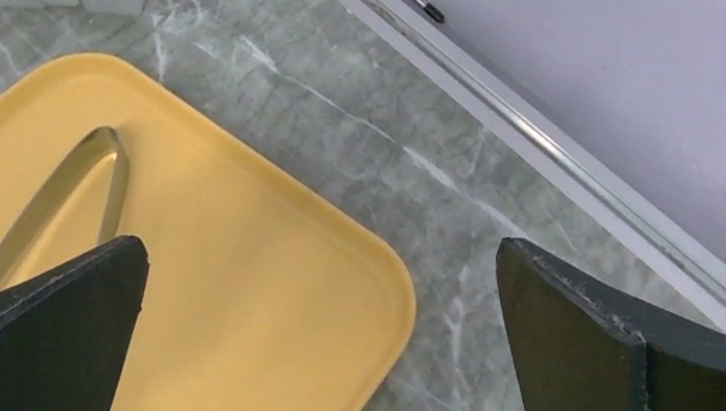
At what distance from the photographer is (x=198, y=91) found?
12.11 inches

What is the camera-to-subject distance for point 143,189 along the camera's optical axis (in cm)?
27.8

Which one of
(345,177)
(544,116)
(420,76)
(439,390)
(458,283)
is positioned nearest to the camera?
(439,390)

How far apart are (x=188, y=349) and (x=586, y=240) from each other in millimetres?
179

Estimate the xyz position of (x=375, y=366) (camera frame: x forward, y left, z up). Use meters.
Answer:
(0.249, -0.005, -0.064)

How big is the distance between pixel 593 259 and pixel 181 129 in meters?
0.200

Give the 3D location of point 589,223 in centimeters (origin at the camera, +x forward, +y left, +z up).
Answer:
(28.3, -10.3, -0.8)

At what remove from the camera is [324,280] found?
0.264 m

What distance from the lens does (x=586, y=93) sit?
0.321 meters

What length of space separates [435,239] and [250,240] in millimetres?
82

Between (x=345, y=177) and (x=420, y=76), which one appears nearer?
(x=345, y=177)

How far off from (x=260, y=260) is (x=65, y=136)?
117 millimetres

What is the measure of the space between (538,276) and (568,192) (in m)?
0.190

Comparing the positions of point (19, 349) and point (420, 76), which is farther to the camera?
point (420, 76)

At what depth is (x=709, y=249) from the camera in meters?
0.312

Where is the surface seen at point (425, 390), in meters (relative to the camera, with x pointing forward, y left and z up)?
(0.246, -0.024, -0.073)

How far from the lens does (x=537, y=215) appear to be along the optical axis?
28.4 centimetres

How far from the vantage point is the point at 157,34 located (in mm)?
324

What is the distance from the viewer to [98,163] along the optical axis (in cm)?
28.1

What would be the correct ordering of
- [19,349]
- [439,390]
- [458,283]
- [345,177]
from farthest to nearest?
[345,177] → [458,283] → [439,390] → [19,349]

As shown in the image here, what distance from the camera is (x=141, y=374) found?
242 millimetres

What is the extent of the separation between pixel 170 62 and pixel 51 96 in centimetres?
6.1

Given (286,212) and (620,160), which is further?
(620,160)
